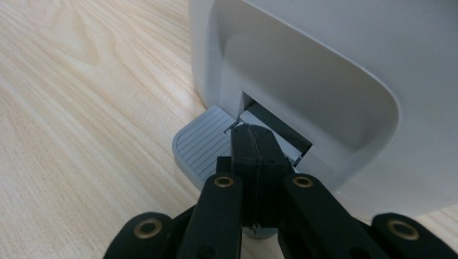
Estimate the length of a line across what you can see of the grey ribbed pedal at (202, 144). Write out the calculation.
Real size ≈ 3.7 cm
Endpoints: (181, 169), (228, 115)
Apparent size = √((228 − 181)² + (169 − 115)²) = 72 px
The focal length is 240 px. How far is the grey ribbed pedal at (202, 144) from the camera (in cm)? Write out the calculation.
Depth = focal length × real size ÷ apparent size = 240 × 3.7 ÷ 72 = 12.3 cm
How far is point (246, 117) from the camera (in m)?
0.11
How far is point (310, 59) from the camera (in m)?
0.07
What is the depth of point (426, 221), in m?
0.12
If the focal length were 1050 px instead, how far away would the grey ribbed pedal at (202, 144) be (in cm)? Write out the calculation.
Depth = focal length × real size ÷ apparent size = 1050 × 3.7 ÷ 72 = 54.0 cm
